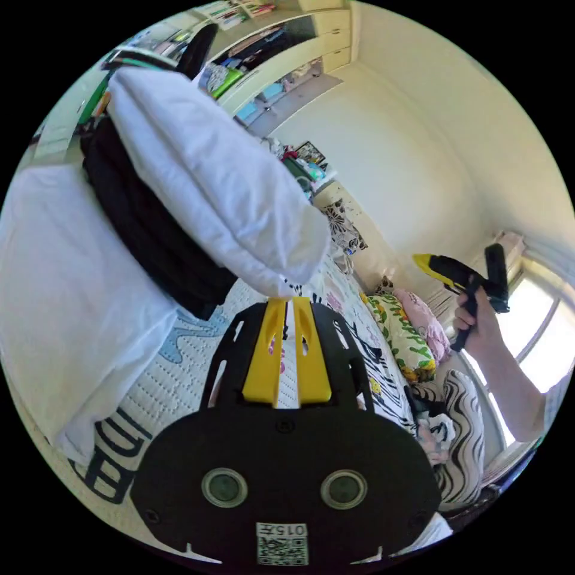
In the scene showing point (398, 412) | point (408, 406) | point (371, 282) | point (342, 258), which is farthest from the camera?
point (371, 282)

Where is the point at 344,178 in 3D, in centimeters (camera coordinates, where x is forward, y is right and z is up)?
(168.0, 63.1, 136.9)

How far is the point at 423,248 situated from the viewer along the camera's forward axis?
1.808 meters

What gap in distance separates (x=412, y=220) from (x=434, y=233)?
0.394m

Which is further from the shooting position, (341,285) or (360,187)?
(360,187)

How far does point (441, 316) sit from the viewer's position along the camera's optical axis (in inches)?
56.89

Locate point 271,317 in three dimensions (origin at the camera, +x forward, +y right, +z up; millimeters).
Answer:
(101, -13, -14)

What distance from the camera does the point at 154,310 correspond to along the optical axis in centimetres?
14.2

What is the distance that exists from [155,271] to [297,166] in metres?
1.807

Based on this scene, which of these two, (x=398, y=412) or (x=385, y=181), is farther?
(x=385, y=181)

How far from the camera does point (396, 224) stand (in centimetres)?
178.1

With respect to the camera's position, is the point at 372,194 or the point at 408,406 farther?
the point at 372,194

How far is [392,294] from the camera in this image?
172.0cm

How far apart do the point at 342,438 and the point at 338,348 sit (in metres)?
0.044

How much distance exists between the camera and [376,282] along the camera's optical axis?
1.988m

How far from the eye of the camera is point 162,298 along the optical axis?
0.502ft

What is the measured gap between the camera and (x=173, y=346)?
0.504ft

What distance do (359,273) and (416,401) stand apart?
1.533m

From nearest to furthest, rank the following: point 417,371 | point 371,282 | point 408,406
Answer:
point 408,406, point 417,371, point 371,282

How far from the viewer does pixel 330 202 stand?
1.763 m

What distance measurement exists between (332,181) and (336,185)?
0.076 m

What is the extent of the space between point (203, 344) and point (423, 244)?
2563 millimetres

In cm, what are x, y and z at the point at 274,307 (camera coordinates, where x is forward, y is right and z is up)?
(10.8, -1.1, -0.9)
